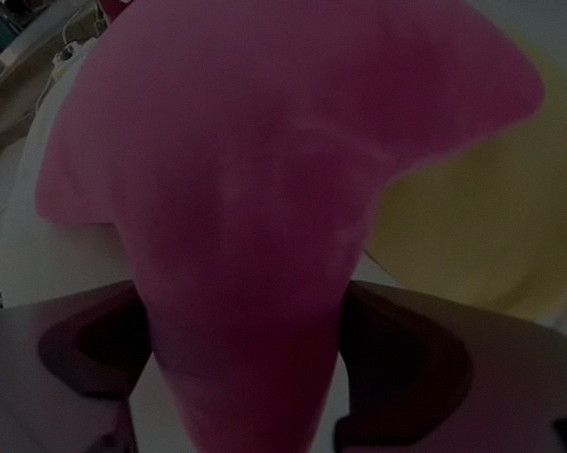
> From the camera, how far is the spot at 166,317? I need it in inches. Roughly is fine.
3 inches
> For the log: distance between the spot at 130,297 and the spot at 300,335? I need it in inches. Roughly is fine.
2 inches
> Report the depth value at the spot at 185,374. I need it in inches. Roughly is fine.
3 inches
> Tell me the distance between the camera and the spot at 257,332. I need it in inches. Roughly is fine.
3 inches
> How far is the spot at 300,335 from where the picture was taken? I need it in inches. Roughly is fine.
3 inches
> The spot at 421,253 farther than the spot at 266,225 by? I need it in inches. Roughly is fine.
4 inches
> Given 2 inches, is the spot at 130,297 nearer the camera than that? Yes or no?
No
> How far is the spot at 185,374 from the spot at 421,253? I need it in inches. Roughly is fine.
7 inches
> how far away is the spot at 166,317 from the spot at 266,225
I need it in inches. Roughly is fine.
2 inches
